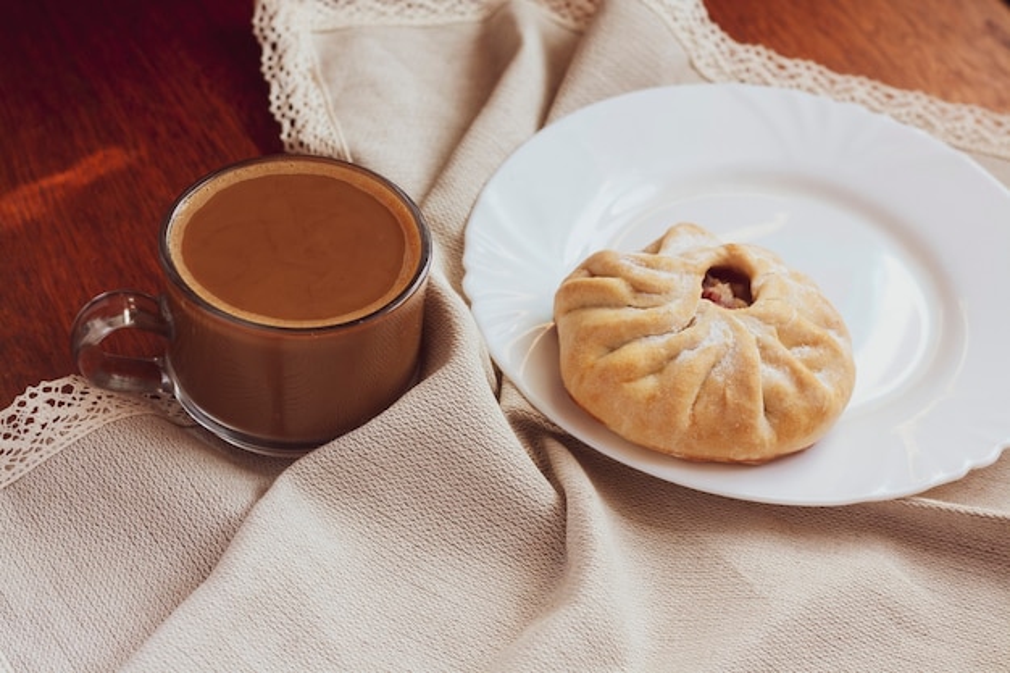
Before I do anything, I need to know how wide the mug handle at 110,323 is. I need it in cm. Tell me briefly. About 3.1 cm.
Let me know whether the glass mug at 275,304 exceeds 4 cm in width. yep
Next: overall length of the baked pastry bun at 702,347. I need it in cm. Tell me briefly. Looks like 9.8 cm.
